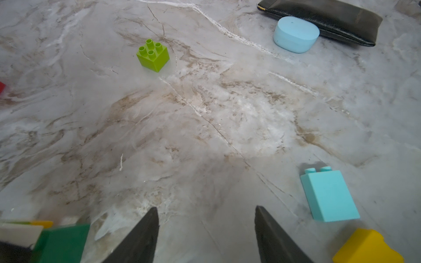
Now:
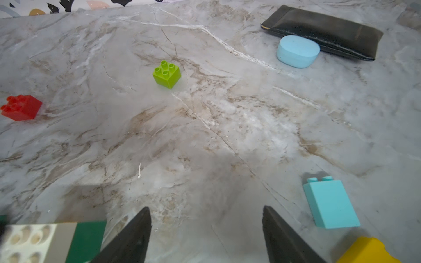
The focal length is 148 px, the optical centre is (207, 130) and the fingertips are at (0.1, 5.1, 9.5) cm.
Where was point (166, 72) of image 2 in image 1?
[152, 52]
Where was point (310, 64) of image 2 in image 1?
[308, 49]
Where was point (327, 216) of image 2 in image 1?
[326, 208]
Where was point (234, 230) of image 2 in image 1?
[226, 226]
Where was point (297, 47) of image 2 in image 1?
[296, 29]
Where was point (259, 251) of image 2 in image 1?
[252, 249]
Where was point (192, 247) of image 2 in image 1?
[181, 245]
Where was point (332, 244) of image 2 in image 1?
[330, 238]
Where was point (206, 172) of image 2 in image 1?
[197, 163]
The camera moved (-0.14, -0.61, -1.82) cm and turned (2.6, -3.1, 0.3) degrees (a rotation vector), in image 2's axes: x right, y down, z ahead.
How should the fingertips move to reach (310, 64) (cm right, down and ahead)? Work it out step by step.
Same point in image 1: (308, 49)
Lens distortion: small
With the camera's turn undone = (308, 49) rotated by (-2.6, 3.1, -0.3) degrees = (317, 54)
Disparity in y = 54 - 64 = -10 px
Pixels from centre = 54 - 130 = -76 px
Depth = (focal length · move down - pixels from centre · move ahead) / disparity = (148 · (-0.61) - (-76) · (-1.82)) / (-10) = (-90.28 - 138.32) / (-10) = -228.6 / (-10) = 22.9 cm
Right of the camera ≈ 16.1 cm
Down from the camera ≈ -9.6 cm
Offset = (right, down, depth) - fingertips = (16.1, -9.6, 22.9) - (0.1, 5.1, 9.5) = (16.0, -14.7, 13.4) cm
If I closed now, would that point be between the fingertips? no
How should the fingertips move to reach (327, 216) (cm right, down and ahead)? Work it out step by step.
Same point in image 1: (326, 208)
Lens distortion: small
With the camera's turn undone = (326, 208) rotated by (-2.6, 3.1, -0.3) degrees = (344, 220)
Disparity in x = 344 - 327 = 17 px
Pixels from centre = 344 - 207 = 137 px
Depth = (focal length · move right - pixels from centre · move ahead) / disparity = (148 · (-0.14) - 137 · (-1.82)) / 17 = (-20.72 - (-249.34)) / 17 = 228.62 / 17 = 13.4 cm
Right of the camera ≈ 10.9 cm
Down from the camera ≈ 7.2 cm
Offset = (right, down, depth) - fingertips = (10.9, 7.2, 13.4) - (0.1, 5.1, 9.5) = (10.8, 2.1, 3.9) cm
If I closed now, would that point be between the fingertips? no
